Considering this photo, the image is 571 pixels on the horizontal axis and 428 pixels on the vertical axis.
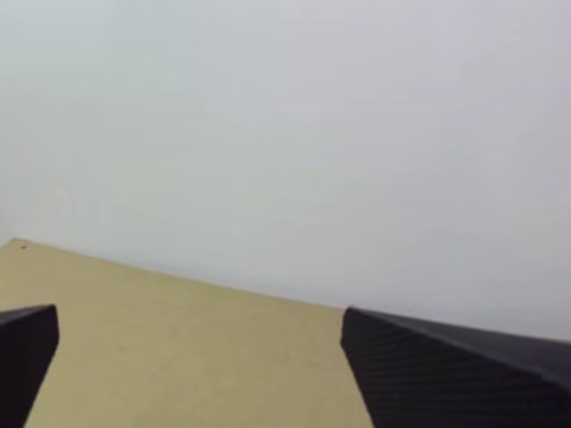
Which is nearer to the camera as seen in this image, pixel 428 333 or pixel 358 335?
pixel 428 333

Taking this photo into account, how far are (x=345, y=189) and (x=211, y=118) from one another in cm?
18.0

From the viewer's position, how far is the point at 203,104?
535 mm

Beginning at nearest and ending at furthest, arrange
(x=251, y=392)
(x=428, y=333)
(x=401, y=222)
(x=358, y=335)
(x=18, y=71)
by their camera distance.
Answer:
(x=428, y=333), (x=358, y=335), (x=251, y=392), (x=18, y=71), (x=401, y=222)

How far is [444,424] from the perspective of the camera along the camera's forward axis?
7.0 cm

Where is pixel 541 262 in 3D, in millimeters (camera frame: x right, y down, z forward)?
(386, 74, 641)

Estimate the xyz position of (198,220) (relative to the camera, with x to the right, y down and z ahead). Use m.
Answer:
(-0.102, 0.008, 0.560)

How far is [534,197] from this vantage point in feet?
2.030

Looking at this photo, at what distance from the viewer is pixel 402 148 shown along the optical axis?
1.894ft

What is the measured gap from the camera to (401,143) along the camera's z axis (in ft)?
1.888

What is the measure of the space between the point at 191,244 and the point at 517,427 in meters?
0.531

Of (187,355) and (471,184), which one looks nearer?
(187,355)

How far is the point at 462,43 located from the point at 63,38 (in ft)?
1.630

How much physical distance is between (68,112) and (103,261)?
185 millimetres

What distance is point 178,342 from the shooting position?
417 millimetres

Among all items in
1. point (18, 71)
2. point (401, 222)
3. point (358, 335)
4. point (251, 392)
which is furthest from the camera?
point (401, 222)

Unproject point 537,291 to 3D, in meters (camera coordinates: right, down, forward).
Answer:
(0.386, 0.118, 0.650)

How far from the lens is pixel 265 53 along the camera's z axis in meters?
0.533

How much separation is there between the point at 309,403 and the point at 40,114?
0.437 meters

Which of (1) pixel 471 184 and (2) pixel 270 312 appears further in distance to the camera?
(1) pixel 471 184

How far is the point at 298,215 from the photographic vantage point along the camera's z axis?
1.888ft

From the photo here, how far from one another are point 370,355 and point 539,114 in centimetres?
62.8

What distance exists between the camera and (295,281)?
59.2 centimetres
